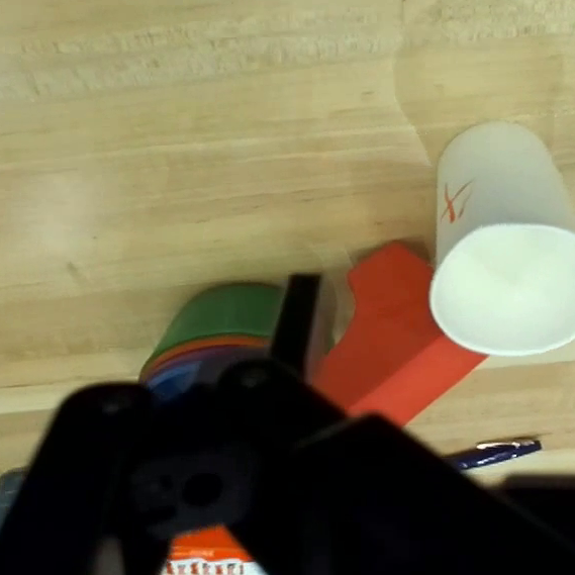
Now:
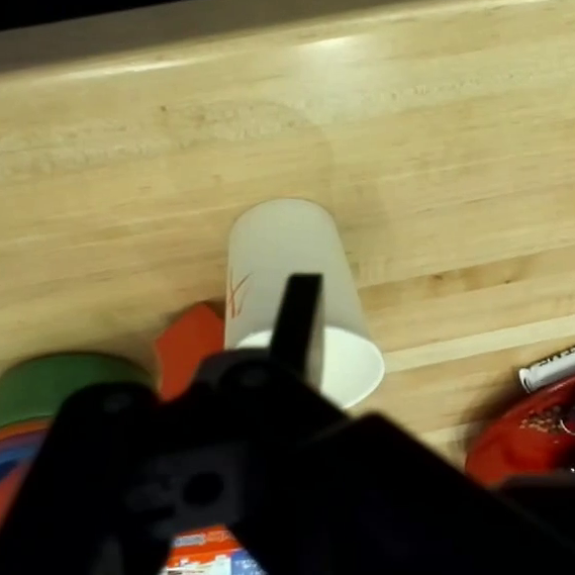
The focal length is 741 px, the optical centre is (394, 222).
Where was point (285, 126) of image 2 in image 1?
[521, 32]
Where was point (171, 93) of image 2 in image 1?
out of view
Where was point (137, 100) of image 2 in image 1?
out of view
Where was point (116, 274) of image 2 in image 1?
[320, 195]
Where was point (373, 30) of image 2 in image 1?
out of view
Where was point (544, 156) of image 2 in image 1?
out of view
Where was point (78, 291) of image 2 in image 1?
[280, 211]
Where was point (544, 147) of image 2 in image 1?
out of view
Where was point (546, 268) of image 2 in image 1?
out of view
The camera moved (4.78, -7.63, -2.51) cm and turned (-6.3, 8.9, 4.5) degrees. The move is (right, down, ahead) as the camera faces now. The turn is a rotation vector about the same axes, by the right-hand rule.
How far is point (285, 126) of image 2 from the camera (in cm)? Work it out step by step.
In image 1: (521, 32)
Lens distortion: small
Without the rotation = (521, 32) rotated by (6.3, -8.9, -4.5) degrees = (388, -60)
Shift in y = -60 - 126 = -186 px
Pixels from centre = -60 - 222 = -282 px
Depth = (focal length * move down - pixels from centre * move ahead) / shift = (741 * (-7.63) - (-282) * (-2.51)) / (-186) = (-5653.83 - 707.82) / (-186) = -6361.65 / (-186) = 34.2 cm
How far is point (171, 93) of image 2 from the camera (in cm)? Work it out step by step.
In image 1: out of view, so can't triangulate
Depth by eye: about 31.6 cm
